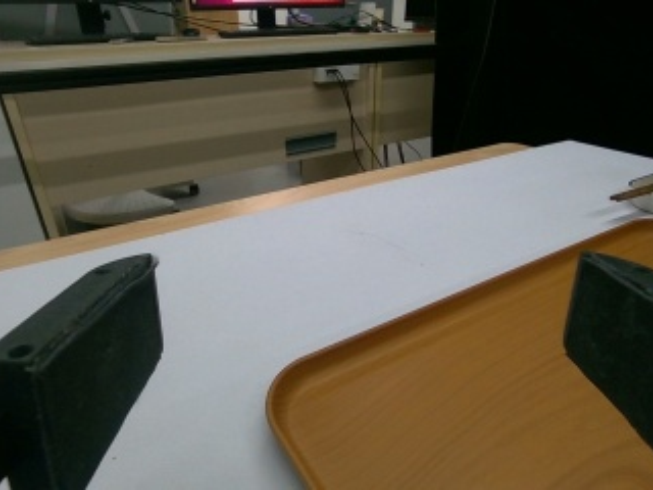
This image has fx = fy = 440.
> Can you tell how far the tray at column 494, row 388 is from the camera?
~8.8 in
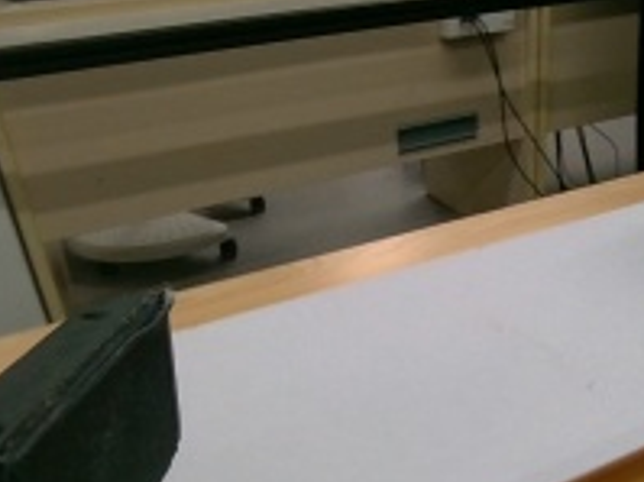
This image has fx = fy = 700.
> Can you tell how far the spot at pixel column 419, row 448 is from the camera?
~11.9 in
